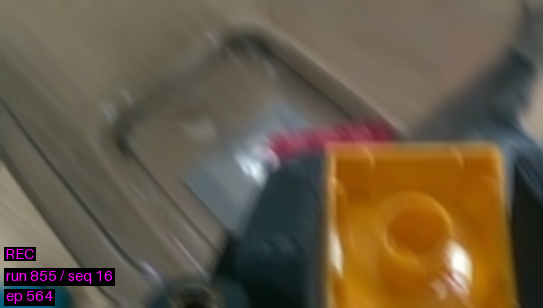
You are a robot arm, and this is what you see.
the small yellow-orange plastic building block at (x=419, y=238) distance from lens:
10.3 centimeters.
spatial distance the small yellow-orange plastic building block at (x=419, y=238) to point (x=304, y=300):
3.7 centimeters.
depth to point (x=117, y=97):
38.0 centimeters.
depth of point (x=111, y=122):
37.2 centimeters.
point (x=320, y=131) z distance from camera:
31.7 centimeters.
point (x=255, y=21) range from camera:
38.8 centimeters.
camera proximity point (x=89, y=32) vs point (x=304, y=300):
Point (x=304, y=300).
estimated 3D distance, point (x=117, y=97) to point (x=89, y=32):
4.7 centimeters.
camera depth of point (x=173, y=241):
31.6 centimeters.
